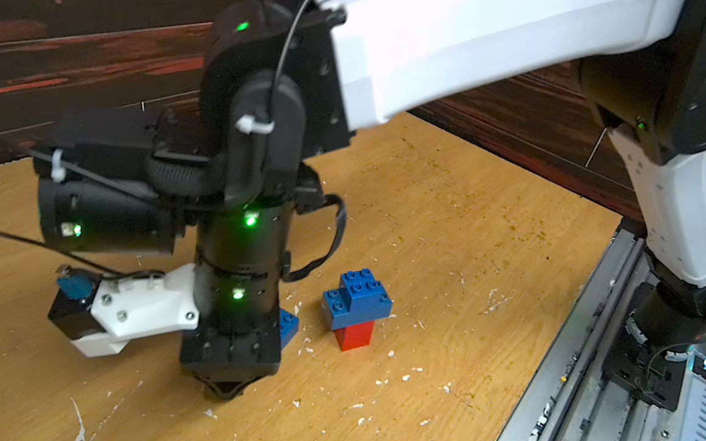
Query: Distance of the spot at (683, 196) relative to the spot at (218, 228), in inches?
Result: Around 13.5 inches.
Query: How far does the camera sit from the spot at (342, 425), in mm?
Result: Somewhere near 361 millimeters.
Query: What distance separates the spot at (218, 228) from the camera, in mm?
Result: The spot at (218, 228) sits about 217 millimeters away.
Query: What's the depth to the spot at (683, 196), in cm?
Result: Looks like 32.0 centimeters.
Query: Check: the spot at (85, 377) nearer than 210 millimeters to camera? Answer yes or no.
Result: no
